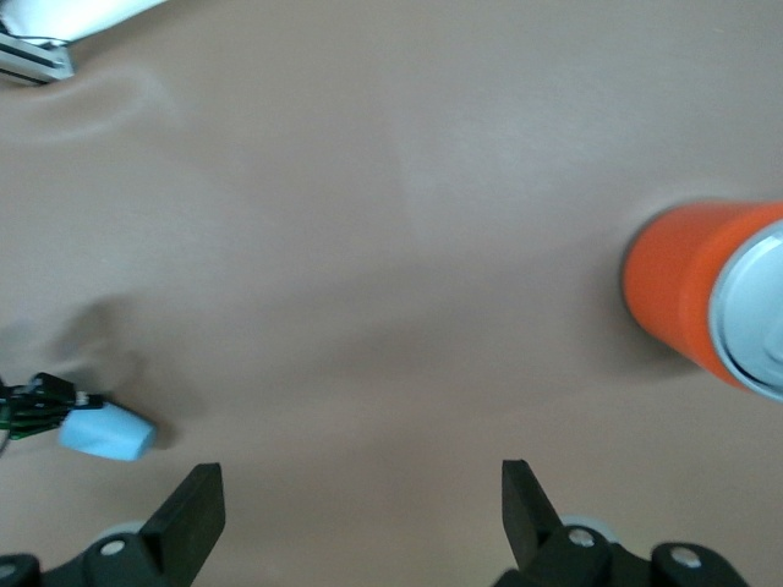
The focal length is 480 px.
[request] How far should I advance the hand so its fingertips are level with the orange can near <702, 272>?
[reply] 27.4 centimetres
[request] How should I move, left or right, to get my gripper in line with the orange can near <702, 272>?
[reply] Right
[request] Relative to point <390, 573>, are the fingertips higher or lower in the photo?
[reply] Higher
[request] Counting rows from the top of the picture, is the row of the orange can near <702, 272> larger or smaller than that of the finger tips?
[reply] Smaller
